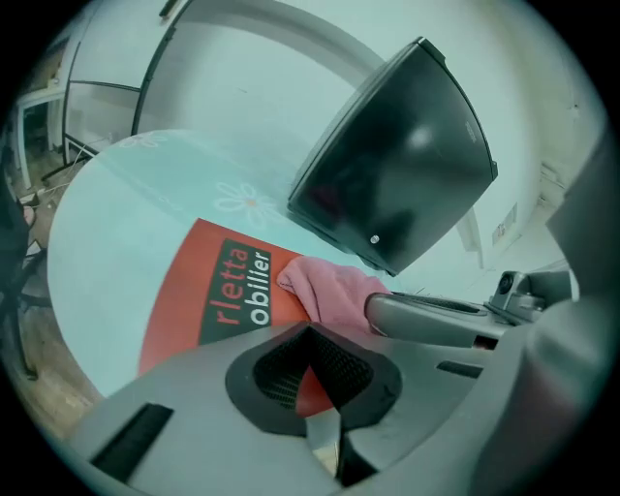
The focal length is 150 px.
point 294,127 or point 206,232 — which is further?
point 294,127

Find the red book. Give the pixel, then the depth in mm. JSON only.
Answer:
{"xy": [218, 290], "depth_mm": 100}

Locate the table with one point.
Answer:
[106,242]

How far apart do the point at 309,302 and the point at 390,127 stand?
30.4cm

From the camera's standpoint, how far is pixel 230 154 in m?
0.384

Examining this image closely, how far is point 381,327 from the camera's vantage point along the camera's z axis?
9.3 cm

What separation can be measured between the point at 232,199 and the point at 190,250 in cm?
17.4

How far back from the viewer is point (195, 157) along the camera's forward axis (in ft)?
0.859

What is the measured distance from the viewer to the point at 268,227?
256mm

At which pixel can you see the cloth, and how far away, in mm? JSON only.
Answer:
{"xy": [329, 290], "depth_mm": 134}

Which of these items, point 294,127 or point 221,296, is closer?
point 221,296

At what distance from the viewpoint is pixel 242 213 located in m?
0.236

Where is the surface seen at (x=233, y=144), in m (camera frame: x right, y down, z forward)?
(-0.303, -0.419, 0.475)

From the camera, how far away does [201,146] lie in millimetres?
312

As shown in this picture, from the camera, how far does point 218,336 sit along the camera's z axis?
7.8 cm

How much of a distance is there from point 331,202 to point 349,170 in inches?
2.81

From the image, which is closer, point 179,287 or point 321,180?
point 179,287

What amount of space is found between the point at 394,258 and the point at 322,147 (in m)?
0.335

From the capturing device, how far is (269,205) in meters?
0.308

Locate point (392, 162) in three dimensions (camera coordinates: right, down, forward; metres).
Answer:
(0.156, -0.162, 0.227)
